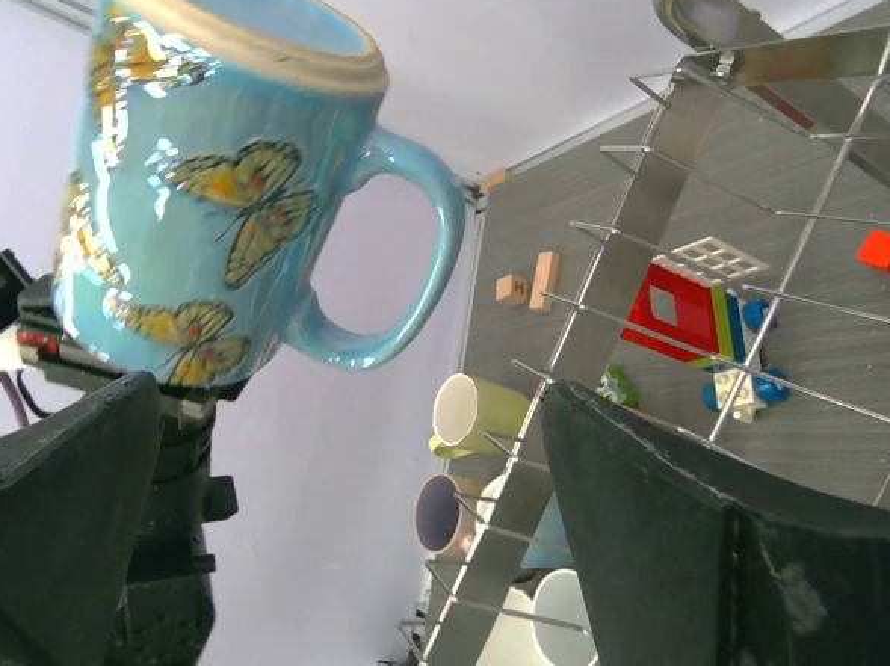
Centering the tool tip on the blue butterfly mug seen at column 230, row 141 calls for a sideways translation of 0.031 m to the left.
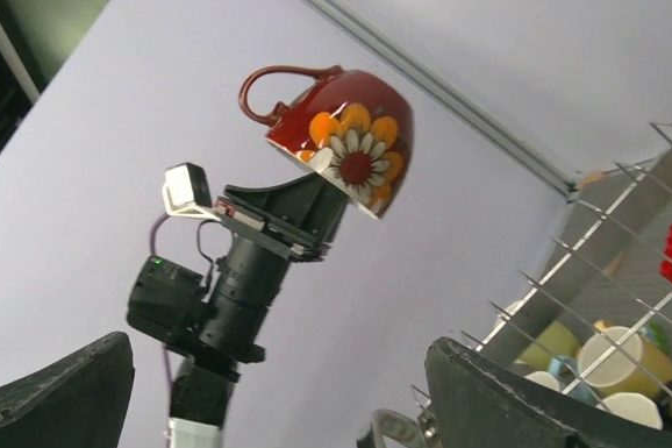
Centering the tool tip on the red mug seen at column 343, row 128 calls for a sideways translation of 0.041 m to the right.
